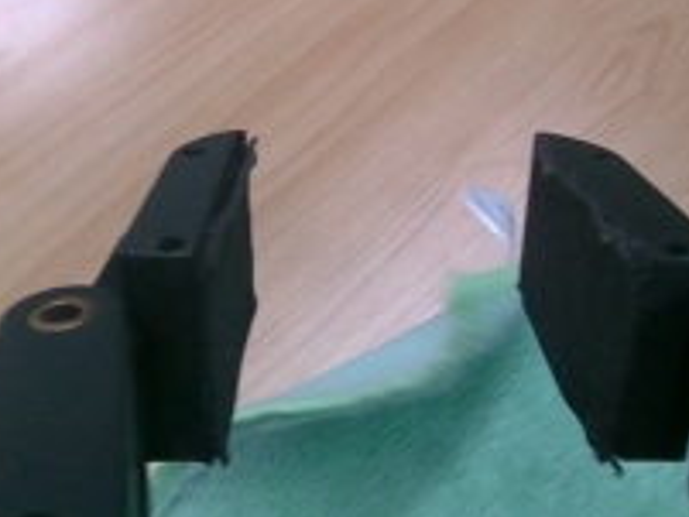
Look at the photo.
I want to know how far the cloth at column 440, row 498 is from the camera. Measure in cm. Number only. 21.1
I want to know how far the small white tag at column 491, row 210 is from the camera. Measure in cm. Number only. 25.3
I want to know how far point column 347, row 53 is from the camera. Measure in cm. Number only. 28.2
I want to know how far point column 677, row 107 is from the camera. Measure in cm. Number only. 27.6
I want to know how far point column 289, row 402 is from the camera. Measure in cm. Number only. 22.1
